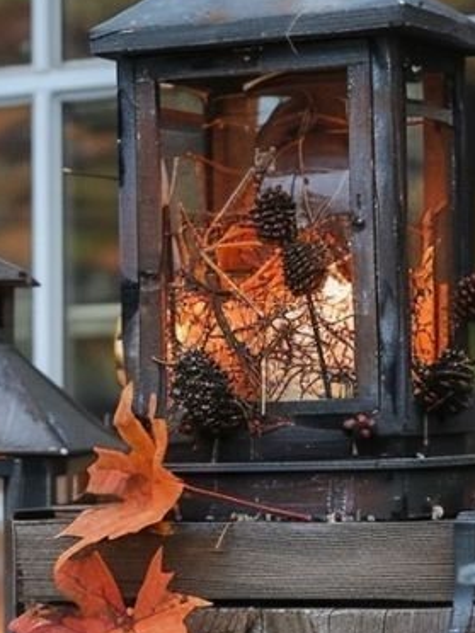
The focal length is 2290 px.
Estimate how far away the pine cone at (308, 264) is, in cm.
208.6
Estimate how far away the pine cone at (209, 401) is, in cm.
211.1
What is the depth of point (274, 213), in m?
2.088
